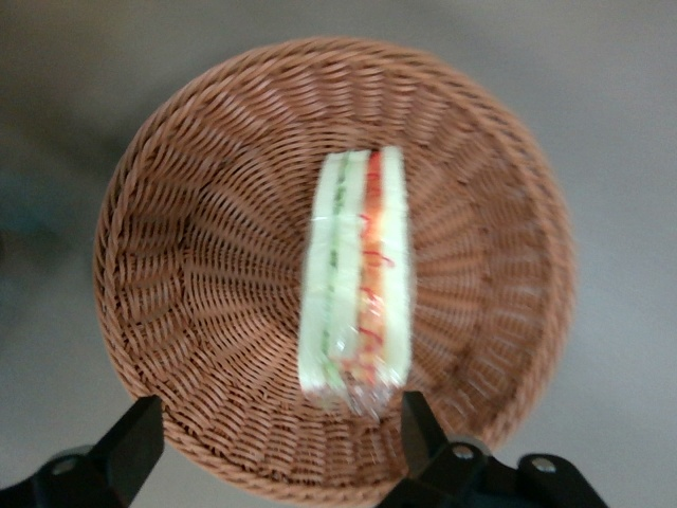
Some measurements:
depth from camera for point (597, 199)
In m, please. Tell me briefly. About 0.289m from the camera.
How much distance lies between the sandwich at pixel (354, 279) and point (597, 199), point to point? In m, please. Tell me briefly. Somewhere around 0.204m.
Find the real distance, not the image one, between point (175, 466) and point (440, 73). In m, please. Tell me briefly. Around 0.343m, point to point.
